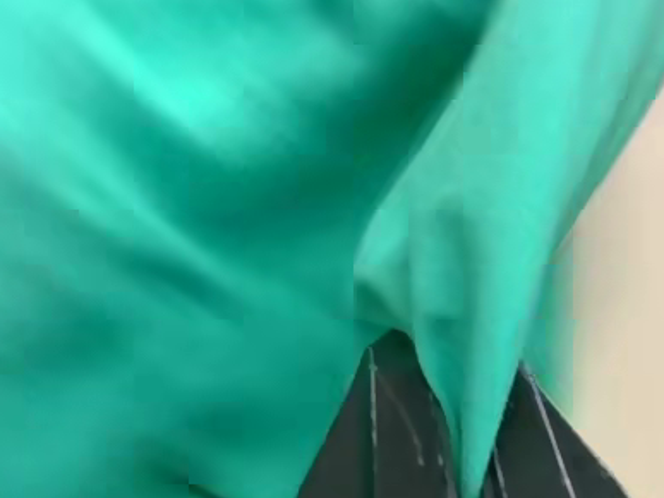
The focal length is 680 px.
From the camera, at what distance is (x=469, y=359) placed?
0.069 metres

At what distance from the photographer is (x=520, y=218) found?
72mm

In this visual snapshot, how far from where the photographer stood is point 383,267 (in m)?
0.085

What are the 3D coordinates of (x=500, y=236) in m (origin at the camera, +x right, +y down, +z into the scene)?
(0.018, -0.001, 0.071)

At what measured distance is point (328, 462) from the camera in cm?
6.5

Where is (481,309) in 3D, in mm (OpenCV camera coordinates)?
(16, 6, 70)

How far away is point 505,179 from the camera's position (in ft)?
0.238

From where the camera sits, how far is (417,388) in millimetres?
69

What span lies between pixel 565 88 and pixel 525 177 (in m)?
0.012

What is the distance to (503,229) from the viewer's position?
7.1 cm

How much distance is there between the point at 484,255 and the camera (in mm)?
71

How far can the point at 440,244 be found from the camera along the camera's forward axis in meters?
0.074

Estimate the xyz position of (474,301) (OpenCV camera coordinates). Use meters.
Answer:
(0.015, 0.006, 0.070)
